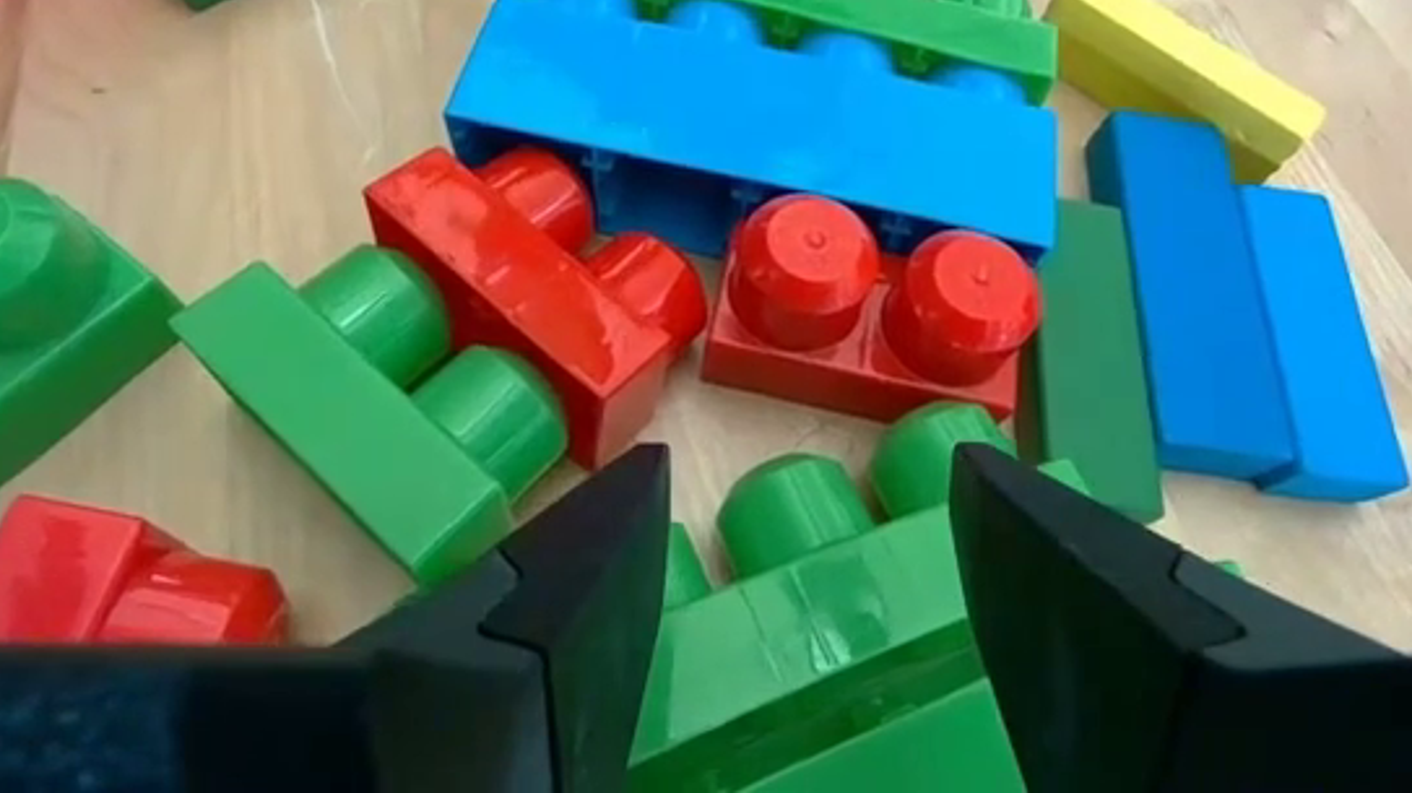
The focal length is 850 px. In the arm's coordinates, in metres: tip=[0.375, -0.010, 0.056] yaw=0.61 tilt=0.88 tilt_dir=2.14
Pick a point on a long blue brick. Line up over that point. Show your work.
Long blue brick: pixel (1155, 157)
Going straight down, the gripper lands at: (787, 547)
Offset right in the image ≈ 0.095 m
Offset up in the image ≈ 0.102 m
Image right, in the arm's axes = (cos(yaw), sin(yaw)) = (cos(0.61), sin(0.61)) = (0.820, 0.573)
Image up, in the arm's axes = (-sin(yaw), cos(yaw)) = (-0.573, 0.820)
Move = offset right × image right + offset up × image up = 0.095 × (0.820, 0.573) + 0.102 × (-0.573, 0.820) = (0.019, 0.138) m
Goal = tip + move = (0.375, -0.010) + (0.019, 0.138) = (0.394, 0.128) m
Distance to move = √(0.019² + 0.138²) = 0.139 m
Already lined up (within 0.02 m)? 0.139 ≥ 0.02, so no
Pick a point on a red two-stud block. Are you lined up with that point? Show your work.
Red two-stud block: pixel (596, 315)
Going straight down, the gripper lands at: (787, 547)
Offset right in the image ≈ -0.034 m
Offset up in the image ≈ 0.039 m
Image right, in the arm's axes = (cos(yaw), sin(yaw)) = (cos(0.61), sin(0.61)) = (0.820, 0.573)
Image up, in the arm's axes = (-sin(yaw), cos(yaw)) = (-0.573, 0.820)
Move = offset right × image right + offset up × image up = -0.034 × (0.820, 0.573) + 0.039 × (-0.573, 0.820) = (-0.050, 0.012) m
Goal = tip + move = (0.375, -0.010) + (-0.050, 0.012) = (0.325, 0.002) m
Distance to move = √((-0.050)² + 0.012²) = 0.051 m
Lined up (within 0.02 m)? 0.051 ≥ 0.02, so no
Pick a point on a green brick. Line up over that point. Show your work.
Green brick: pixel (29, 308)
Going straight down, the gripper lands at: (787, 547)
Offset right in the image ≈ -0.131 m
Offset up in the image ≈ 0.036 m
Image right, in the arm's axes = (cos(yaw), sin(yaw)) = (cos(0.61), sin(0.61)) = (0.820, 0.573)
Image up, in the arm's axes = (-sin(yaw), cos(yaw)) = (-0.573, 0.820)
Move = offset right × image right + offset up × image up = -0.131 × (0.820, 0.573) + 0.036 × (-0.573, 0.820) = (-0.128, -0.046) m
Goal = tip + move = (0.375, -0.010) + (-0.128, -0.046) = (0.247, -0.056) m
Distance to move = √((-0.128)² + (-0.046)²) = 0.136 m
Already lined up (within 0.02 m)? 0.136 ≥ 0.02, so no
